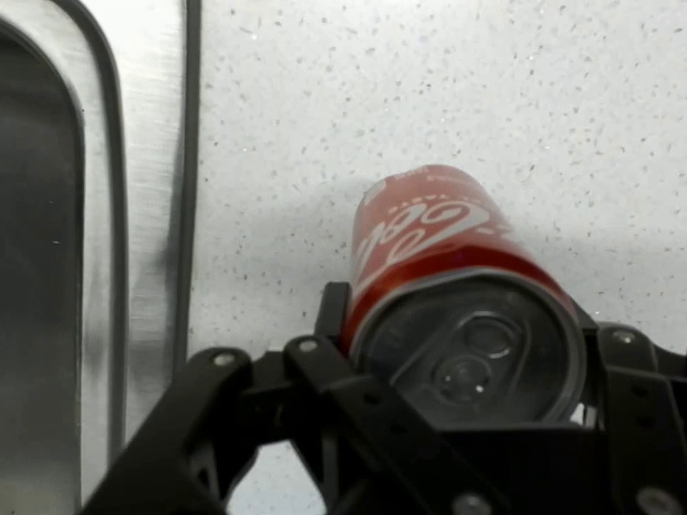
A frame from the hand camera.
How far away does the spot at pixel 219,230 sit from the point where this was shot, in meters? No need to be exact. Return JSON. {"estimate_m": 0.25}
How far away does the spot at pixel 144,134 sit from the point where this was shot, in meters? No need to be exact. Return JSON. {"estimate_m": 0.23}
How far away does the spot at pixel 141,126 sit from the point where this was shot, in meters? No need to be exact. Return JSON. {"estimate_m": 0.23}
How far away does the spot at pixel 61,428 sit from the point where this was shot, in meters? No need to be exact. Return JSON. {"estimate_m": 0.40}
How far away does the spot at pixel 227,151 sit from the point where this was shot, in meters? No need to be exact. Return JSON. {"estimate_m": 0.24}
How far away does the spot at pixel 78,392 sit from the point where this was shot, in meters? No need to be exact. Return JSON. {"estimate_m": 0.27}
